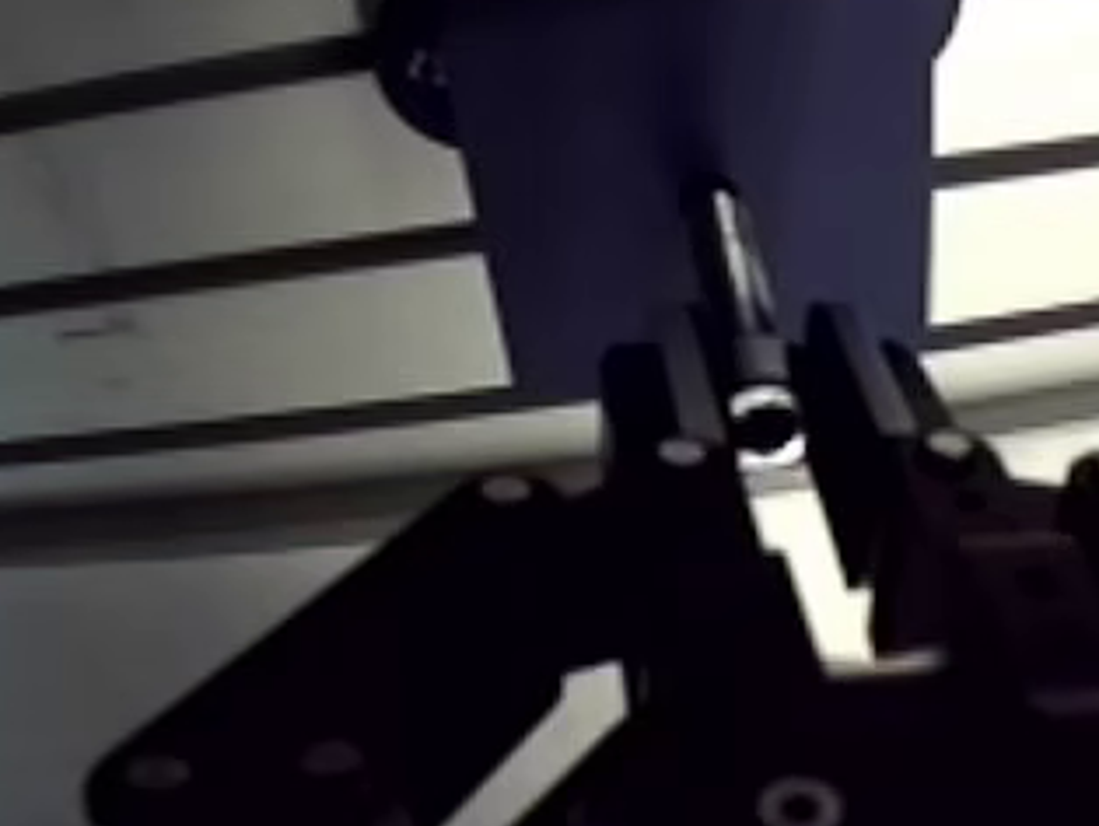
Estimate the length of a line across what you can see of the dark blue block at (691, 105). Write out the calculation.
Physical size ≈ 7.3 cm
Edges: (461, 139), (929, 71)
Size in the image = √((929 - 461)² + (139 - 71)²) = 473 px
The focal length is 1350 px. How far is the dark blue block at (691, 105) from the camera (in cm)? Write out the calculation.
Distance = focal length · physical size / size in the image = 1350 · 7.3 / 473 = 20.8 cm
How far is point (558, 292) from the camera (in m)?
0.222
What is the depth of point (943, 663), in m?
0.106
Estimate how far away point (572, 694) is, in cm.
39.5
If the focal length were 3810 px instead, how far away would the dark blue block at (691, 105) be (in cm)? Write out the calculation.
Distance = focal length · physical size / size in the image = 3810 · 7.3 / 473 = 58.8 cm
